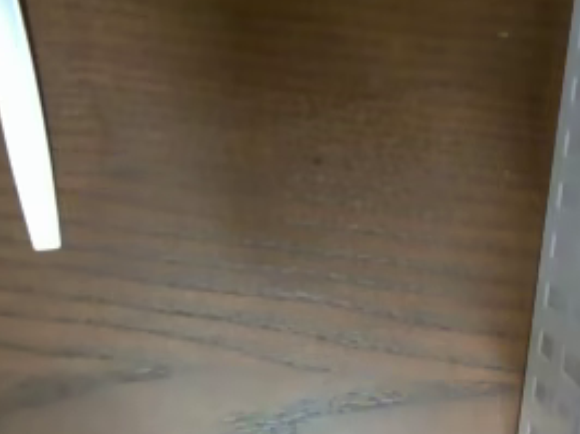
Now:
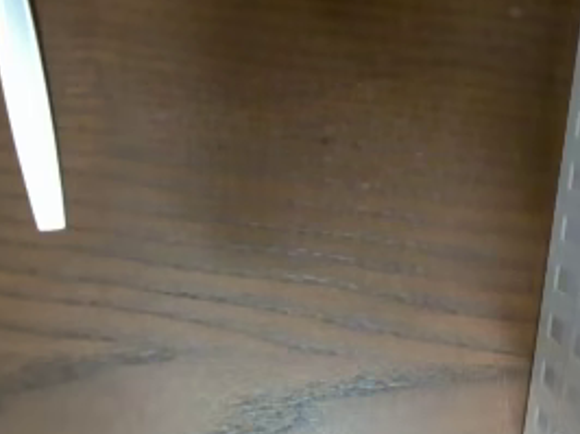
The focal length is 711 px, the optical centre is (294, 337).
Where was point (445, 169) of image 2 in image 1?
[436, 187]
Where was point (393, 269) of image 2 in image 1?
[385, 286]
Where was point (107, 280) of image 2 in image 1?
[103, 298]
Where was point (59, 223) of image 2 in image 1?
[55, 242]
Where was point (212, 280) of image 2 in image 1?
[206, 298]
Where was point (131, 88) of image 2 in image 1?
[126, 109]
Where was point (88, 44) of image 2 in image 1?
[83, 67]
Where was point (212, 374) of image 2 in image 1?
[207, 390]
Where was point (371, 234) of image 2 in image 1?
[364, 252]
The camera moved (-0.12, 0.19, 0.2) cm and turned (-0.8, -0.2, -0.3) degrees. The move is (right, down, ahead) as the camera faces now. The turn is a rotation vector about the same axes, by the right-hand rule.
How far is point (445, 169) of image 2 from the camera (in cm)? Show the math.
In image 1: (436, 187)
Lens distortion: small
Corrected for the turn = (436, 187) rotated by (0.8, 0.2, 0.3) degrees = (440, 177)
Parallax in y = 177 − 169 = 8 px, too small to triangulate
Estimated depth ≈ 19.7 cm
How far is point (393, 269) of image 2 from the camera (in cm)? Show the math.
In image 1: (385, 286)
Lens distortion: small
Corrected for the turn = (385, 286) rotated by (0.8, 0.2, 0.3) degrees = (388, 276)
Parallax in y = 276 − 269 = 7 px, too small to triangulate
Estimated depth ≈ 20.4 cm
